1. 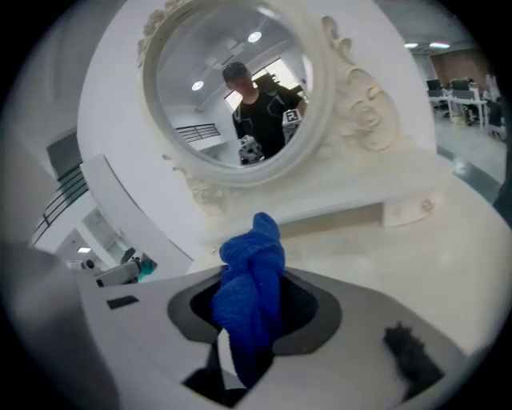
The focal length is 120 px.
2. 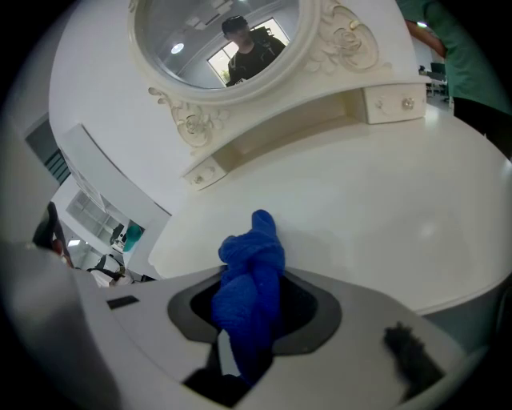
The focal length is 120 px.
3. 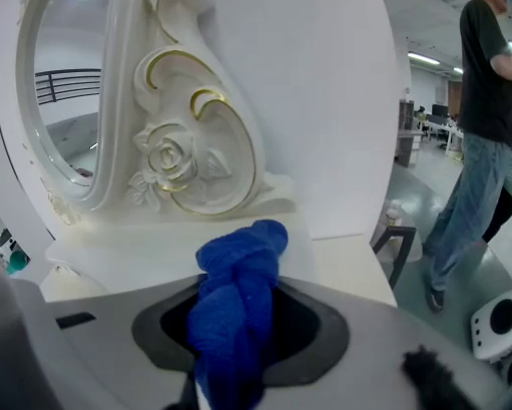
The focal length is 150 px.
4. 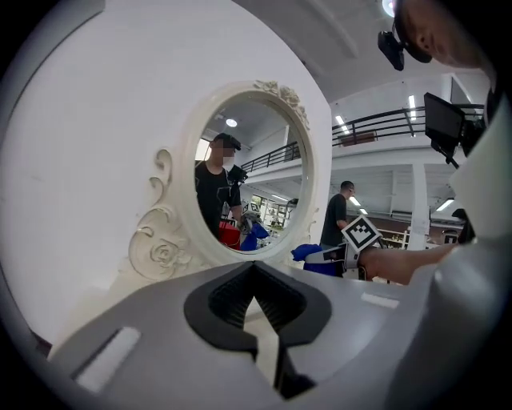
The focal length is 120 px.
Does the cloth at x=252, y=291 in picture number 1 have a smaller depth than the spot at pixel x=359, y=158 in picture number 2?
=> yes
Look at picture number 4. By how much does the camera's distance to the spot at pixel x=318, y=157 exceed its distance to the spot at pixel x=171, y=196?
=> 11.1in
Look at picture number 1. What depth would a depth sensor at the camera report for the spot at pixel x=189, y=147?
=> 14.0in
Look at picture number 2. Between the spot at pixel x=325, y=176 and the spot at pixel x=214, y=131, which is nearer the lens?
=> the spot at pixel x=325, y=176
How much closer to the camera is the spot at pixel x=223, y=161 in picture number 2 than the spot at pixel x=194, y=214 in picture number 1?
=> 9.5in
